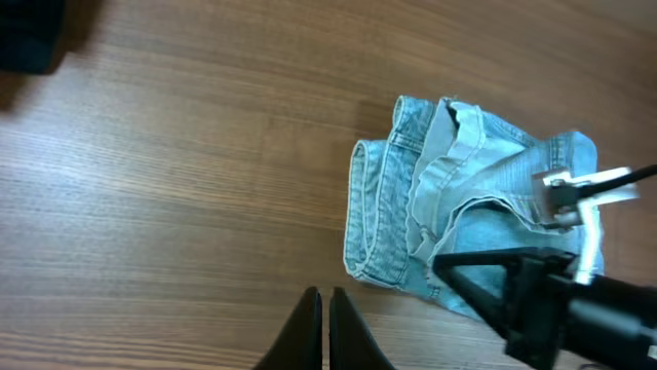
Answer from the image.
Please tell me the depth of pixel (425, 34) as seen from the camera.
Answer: 413 millimeters
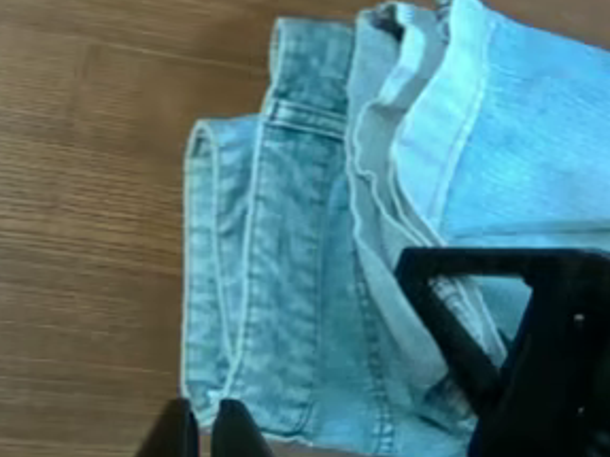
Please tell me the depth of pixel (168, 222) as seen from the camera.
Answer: 325 millimeters
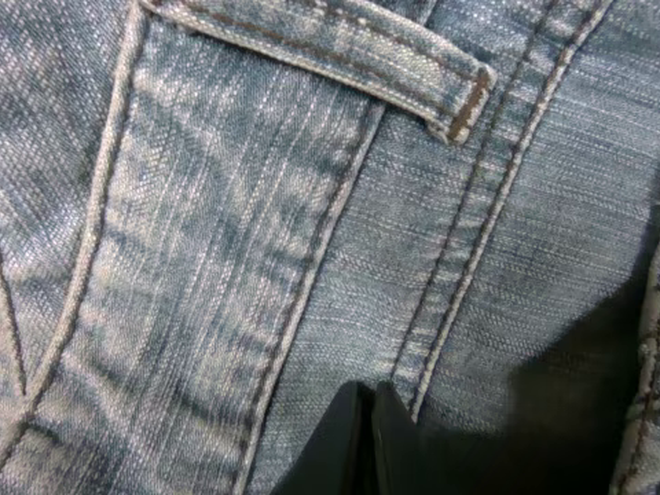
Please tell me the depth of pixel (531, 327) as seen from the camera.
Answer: 105 millimeters
